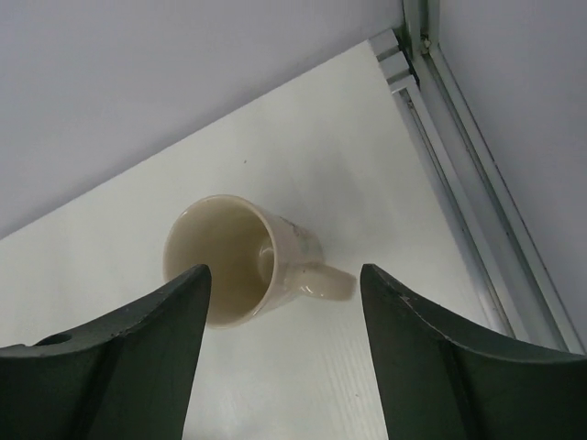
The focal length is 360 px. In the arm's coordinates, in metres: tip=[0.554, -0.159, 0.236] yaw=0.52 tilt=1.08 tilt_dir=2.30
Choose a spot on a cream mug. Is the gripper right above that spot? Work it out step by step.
Cream mug: pixel (263, 260)
Spot straight below the gripper: (340, 275)
Gap right in the image ≈ -0.103 m
Gap up in the image ≈ 0.017 m
Image right, in the arm's axes = (cos(yaw), sin(yaw)) = (cos(0.52), sin(0.52)) = (0.868, 0.497)
Image up, in the arm's axes = (-sin(yaw), cos(yaw)) = (-0.497, 0.868)
Move = gap right × image right + gap up × image up = -0.103 × (0.868, 0.497) + 0.017 × (-0.497, 0.868) = (-0.098, -0.036) m
Goal = tip + move = (0.554, -0.159) + (-0.098, -0.036) = (0.456, -0.195) m
Length of the move = √((-0.098)² + (-0.036)²) = 0.104 m
Lined up (within 0.02 m)? 0.104 ≥ 0.02, so no
